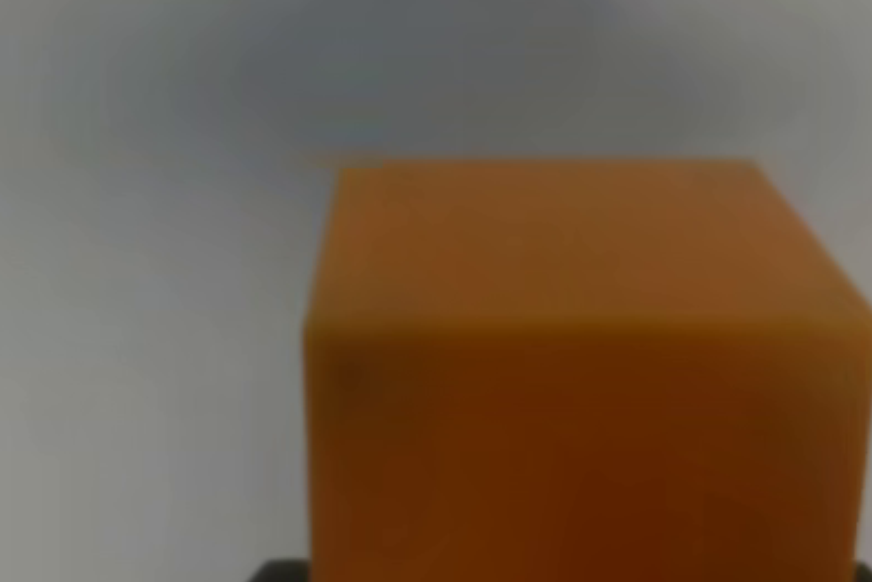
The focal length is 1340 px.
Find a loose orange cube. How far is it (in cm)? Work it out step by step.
Pixel: (580, 474)
Opposite edges: (309, 482), (865, 472)
Apparent size = √((865 - 309)² + (482 - 472)²) = 556 px
Actual size ≈ 3.9 cm
Distance from the camera = focal length × actual size / apparent size = 1340 × 3.9 / 556 = 9.4 cm
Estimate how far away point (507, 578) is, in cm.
9.6
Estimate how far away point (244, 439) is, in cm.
18.5
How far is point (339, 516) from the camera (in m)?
0.094
